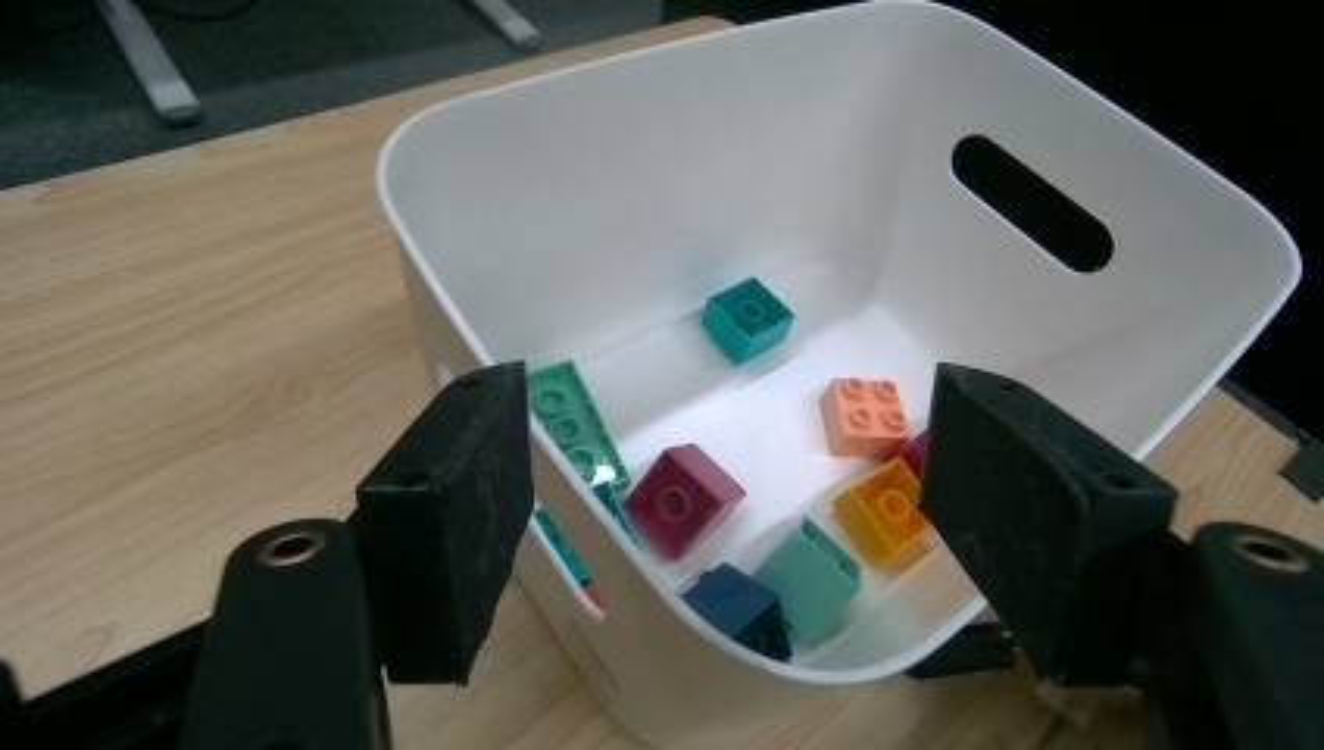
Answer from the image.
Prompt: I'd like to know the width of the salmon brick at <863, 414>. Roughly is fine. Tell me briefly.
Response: The salmon brick at <863, 414> is approximately 37 millimetres in width.

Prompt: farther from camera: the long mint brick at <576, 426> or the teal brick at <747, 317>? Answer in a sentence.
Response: Comparing the long mint brick at <576, 426> with the teal brick at <747, 317>, the object at greater depth is the teal brick.

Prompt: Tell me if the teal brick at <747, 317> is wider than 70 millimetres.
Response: no

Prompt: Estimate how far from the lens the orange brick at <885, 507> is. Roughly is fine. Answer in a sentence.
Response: Seen from the camera, the orange brick at <885, 507> lies at a depth of 288 millimetres.

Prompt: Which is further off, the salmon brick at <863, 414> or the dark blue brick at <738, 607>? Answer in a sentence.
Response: Of the salmon brick at <863, 414> and the dark blue brick at <738, 607>, the one with the larger depth is the salmon brick.

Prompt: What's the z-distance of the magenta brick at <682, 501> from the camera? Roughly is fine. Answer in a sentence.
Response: Measured from the camera, the magenta brick at <682, 501> is 265 millimetres away.

